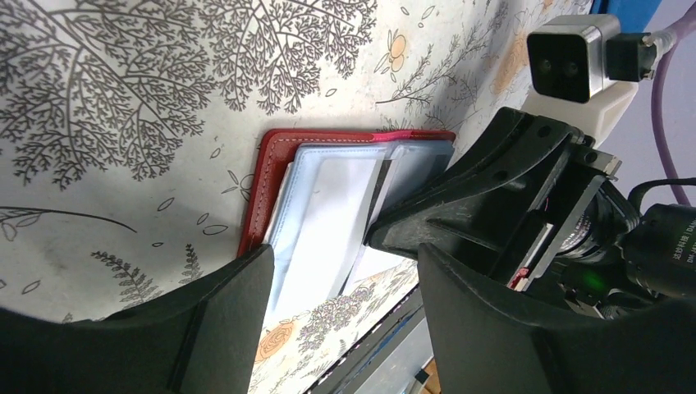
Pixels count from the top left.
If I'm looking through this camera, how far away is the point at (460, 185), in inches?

About 7.8 inches

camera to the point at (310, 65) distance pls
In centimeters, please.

About 12.1 centimeters

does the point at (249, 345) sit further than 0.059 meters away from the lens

Yes

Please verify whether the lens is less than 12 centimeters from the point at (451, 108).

No

